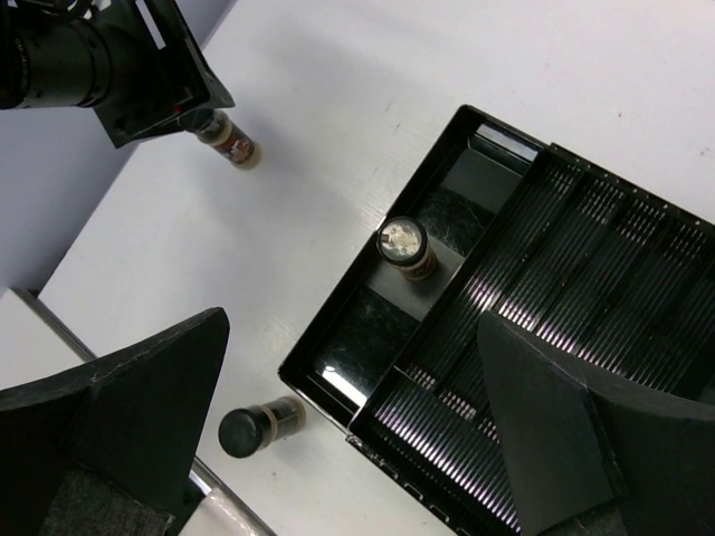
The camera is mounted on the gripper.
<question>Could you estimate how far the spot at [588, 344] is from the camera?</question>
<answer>0.400 m</answer>
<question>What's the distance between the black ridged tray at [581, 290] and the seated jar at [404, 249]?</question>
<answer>0.180 m</answer>
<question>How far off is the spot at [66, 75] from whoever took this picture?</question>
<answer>0.264 m</answer>
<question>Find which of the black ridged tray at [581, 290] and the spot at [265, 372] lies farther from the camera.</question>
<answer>the spot at [265, 372]</answer>
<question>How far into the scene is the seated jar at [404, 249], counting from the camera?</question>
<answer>0.359 m</answer>
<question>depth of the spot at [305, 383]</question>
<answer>0.445 m</answer>
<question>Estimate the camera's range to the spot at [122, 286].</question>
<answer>0.546 m</answer>
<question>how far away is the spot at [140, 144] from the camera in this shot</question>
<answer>0.575 m</answer>
